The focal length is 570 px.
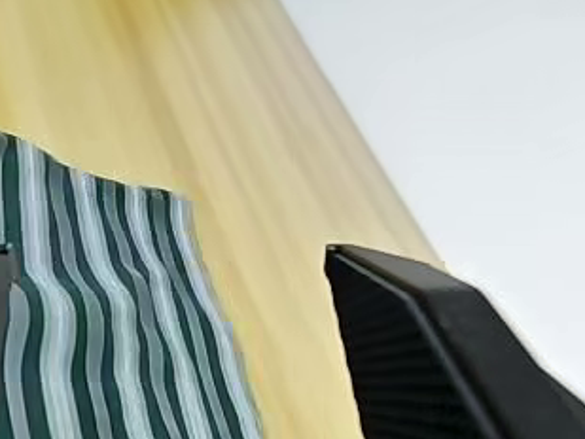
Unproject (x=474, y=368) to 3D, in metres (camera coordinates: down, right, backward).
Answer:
(0.016, 0.019, -0.067)

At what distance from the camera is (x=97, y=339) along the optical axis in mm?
217

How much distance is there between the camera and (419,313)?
0.243 ft

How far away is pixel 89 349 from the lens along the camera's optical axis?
211mm

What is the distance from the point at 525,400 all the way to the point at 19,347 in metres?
0.166

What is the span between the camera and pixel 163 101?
1.315 ft

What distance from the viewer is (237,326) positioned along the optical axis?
0.313 m

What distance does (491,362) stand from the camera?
0.224ft

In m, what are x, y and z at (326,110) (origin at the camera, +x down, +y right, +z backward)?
(-0.143, 0.042, -0.775)

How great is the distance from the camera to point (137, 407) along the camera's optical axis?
216 millimetres

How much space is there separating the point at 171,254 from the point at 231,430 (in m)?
0.093

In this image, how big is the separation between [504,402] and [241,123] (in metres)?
0.446

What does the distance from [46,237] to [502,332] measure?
0.195m

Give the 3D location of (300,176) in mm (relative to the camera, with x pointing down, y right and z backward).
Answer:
(-39, 6, -535)

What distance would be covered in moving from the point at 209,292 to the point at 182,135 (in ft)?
0.432

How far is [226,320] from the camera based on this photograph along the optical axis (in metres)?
0.307

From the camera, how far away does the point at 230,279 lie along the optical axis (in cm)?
33.6

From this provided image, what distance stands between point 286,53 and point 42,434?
0.691 meters
